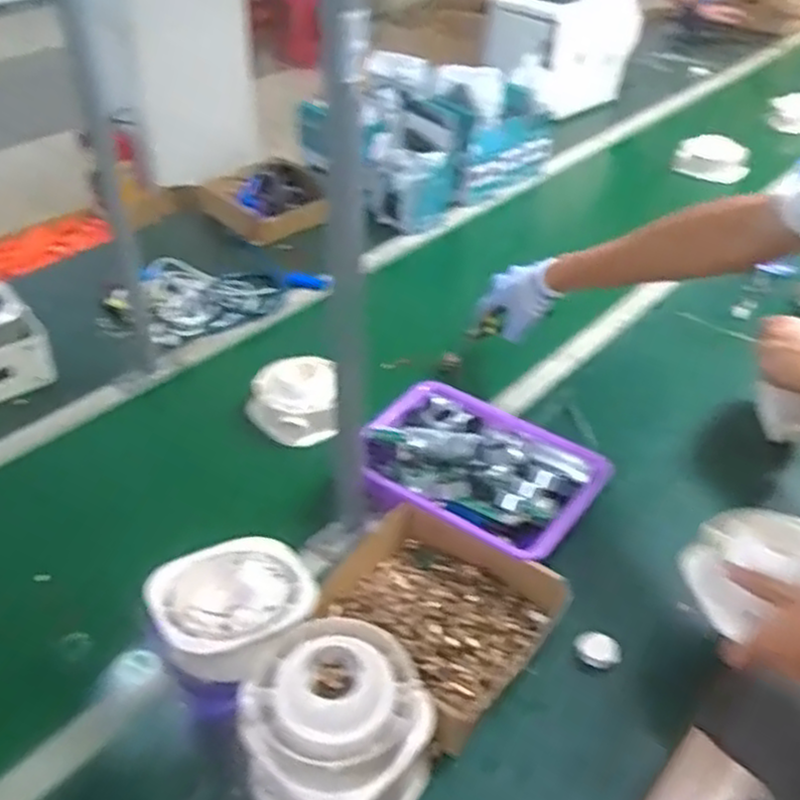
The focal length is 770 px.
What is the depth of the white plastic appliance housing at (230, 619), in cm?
71.5
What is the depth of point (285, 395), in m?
1.049
